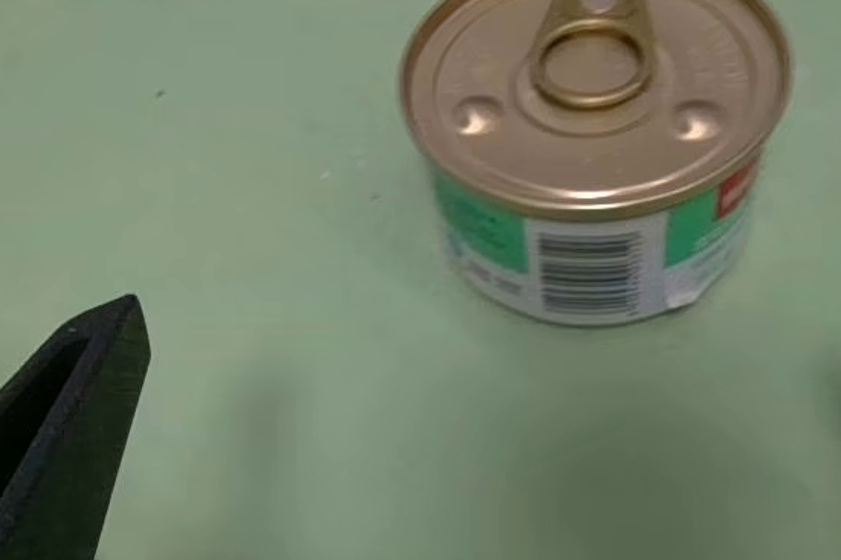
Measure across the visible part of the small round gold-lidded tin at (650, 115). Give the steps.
Actual span ≈ 6.2 cm
Edges: (435, 186), (791, 70)
Span in the image = √((791 - 435)² + (186 - 70)²) = 374 px
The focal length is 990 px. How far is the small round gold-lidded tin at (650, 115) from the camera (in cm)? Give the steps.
Distance from the camera = focal length × actual span / span in the image = 990 × 6.2 / 374 = 16.4 cm
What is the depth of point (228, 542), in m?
0.17
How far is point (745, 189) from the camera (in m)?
0.17
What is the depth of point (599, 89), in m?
0.17
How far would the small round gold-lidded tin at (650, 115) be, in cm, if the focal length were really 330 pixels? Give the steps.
Distance from the camera = focal length × actual span / span in the image = 330 × 6.2 / 374 = 5.5 cm
